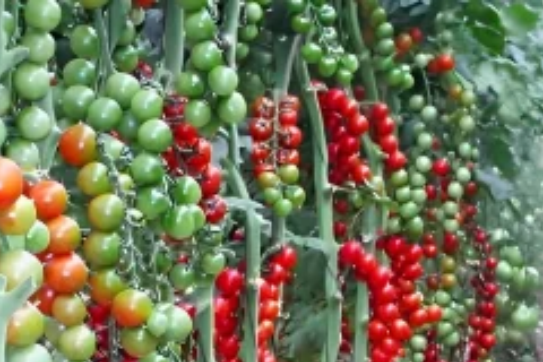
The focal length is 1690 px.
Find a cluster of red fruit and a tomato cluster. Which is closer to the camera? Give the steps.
Cluster of red fruit: pixel (476, 347), depth ≈ 225.9 cm
Tomato cluster: pixel (277, 152), depth ≈ 178.6 cm
Compare the depths: 178.6 < 225.9
Answer: tomato cluster
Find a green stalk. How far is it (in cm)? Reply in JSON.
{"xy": [329, 286], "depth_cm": 194.6}
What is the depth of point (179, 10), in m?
1.566
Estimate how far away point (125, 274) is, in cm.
138.1
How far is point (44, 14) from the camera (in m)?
1.277
